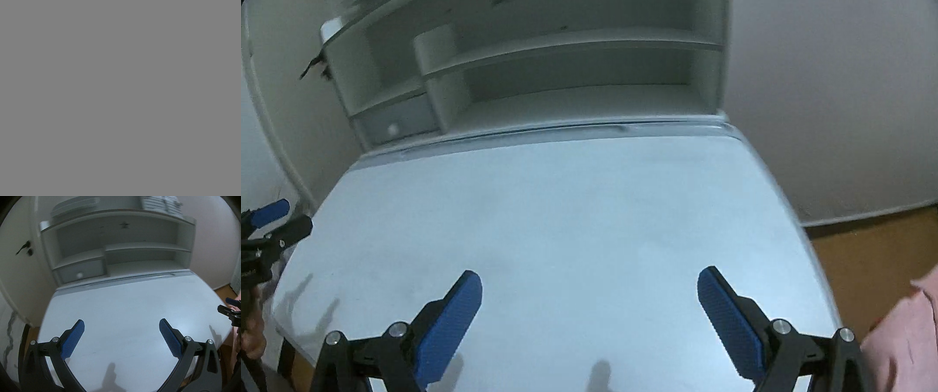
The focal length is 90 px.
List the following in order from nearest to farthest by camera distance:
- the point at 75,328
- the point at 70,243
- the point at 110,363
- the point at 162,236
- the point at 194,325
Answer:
the point at 75,328
the point at 110,363
the point at 194,325
the point at 70,243
the point at 162,236

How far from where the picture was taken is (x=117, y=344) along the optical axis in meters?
0.20

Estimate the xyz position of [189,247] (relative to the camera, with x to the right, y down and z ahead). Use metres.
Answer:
(0.405, -0.274, 0.380)

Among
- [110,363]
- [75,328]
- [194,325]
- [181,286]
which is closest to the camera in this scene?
[75,328]

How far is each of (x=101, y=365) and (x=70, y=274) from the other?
393 millimetres

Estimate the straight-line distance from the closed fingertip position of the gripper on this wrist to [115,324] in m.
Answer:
0.12

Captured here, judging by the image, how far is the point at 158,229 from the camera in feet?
1.38

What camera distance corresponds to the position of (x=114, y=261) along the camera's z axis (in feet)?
1.71

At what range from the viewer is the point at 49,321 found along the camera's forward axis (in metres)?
0.25

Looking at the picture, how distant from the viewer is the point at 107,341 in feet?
0.68

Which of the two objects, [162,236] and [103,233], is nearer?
[103,233]

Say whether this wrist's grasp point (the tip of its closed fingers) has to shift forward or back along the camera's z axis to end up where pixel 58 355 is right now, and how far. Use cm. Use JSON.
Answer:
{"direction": "back", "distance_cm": 8.5}

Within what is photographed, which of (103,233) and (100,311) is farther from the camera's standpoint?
(103,233)

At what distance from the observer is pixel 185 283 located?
360 millimetres

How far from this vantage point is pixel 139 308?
0.28m

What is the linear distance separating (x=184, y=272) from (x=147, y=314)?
380 mm

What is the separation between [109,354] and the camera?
0.18 metres

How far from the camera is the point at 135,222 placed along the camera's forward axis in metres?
0.39

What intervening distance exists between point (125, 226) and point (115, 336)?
49.7 cm

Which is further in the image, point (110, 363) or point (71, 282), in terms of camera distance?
point (71, 282)

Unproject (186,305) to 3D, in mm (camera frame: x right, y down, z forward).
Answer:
(234, 39, 267)

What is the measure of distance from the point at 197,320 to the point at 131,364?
0.24m

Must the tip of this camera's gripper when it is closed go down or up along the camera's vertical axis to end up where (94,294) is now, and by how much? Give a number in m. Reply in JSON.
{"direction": "up", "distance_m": 0.034}

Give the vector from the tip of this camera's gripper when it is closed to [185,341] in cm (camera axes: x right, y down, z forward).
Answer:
(5.7, 0.7, -7.2)

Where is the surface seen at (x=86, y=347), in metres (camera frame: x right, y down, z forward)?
(-0.088, 0.135, 0.196)

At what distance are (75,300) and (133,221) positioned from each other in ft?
1.57

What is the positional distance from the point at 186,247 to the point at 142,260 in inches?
12.18
